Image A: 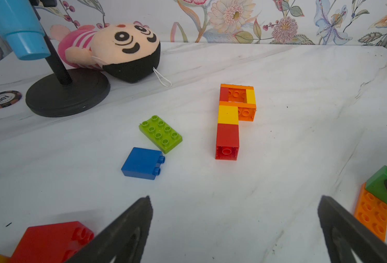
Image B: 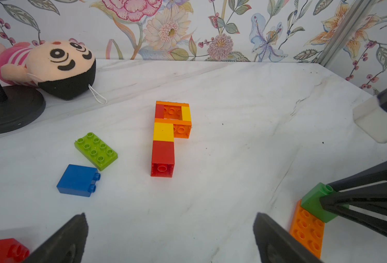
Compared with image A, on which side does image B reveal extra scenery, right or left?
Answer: right
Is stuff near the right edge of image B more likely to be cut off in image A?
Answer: yes
